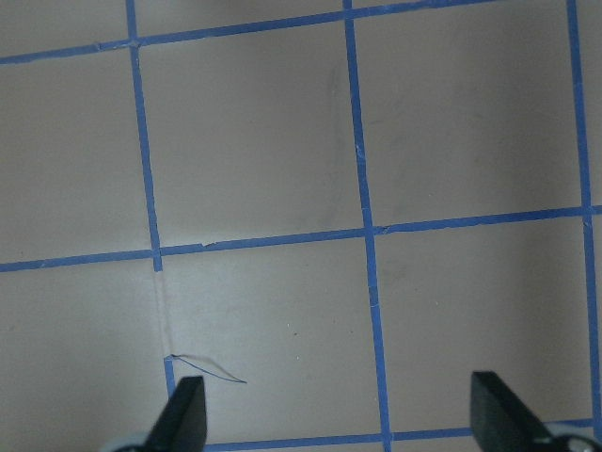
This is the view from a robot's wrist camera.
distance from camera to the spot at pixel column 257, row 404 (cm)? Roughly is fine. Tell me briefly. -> I'd estimate 51cm.
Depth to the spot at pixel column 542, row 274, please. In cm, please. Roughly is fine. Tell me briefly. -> Around 48cm.
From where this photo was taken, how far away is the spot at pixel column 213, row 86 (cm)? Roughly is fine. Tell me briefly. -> It's about 49cm away.
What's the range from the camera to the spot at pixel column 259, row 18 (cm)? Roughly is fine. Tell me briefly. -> Estimated at 48cm.
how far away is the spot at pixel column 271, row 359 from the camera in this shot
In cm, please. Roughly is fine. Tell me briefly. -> About 51cm.
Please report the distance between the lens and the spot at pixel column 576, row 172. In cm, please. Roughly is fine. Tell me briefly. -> 47cm or so.
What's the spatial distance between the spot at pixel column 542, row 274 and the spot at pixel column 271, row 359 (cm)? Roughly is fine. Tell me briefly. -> Around 32cm.
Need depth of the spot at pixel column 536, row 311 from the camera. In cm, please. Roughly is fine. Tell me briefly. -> Approximately 49cm.
